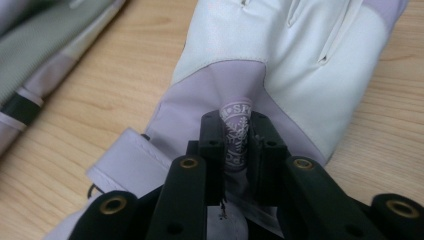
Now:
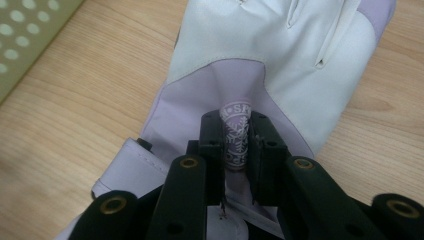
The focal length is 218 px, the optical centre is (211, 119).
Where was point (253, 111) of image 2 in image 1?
moved
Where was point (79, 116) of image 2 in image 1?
out of view
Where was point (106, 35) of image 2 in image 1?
out of view
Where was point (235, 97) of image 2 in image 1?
moved
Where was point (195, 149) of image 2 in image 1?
on the gripper
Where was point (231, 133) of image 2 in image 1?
moved
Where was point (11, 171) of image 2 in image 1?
out of view
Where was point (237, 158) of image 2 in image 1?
moved
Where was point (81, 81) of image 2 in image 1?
out of view
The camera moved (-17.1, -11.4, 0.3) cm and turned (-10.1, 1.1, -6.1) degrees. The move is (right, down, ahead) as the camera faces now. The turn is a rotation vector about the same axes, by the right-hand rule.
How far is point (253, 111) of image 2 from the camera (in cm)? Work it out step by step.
In image 1: it moved, so can't triangulate
Estimated depth ≈ 10.3 cm
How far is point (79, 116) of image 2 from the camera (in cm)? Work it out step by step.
In image 1: out of view, so can't triangulate
Estimated depth ≈ 19.3 cm
